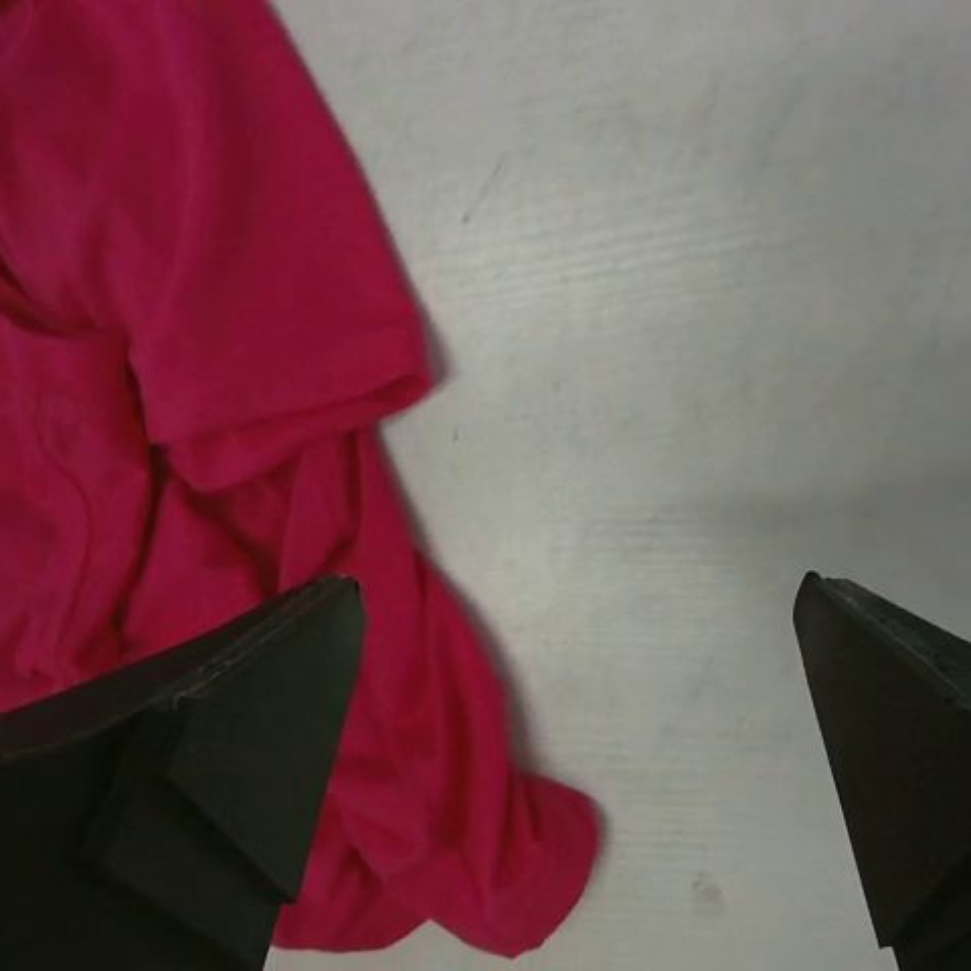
Prompt: Does the cloth at pixel 183,334 lie closer than 40 cm to the tips of the claw? Return JSON.
Response: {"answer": true}

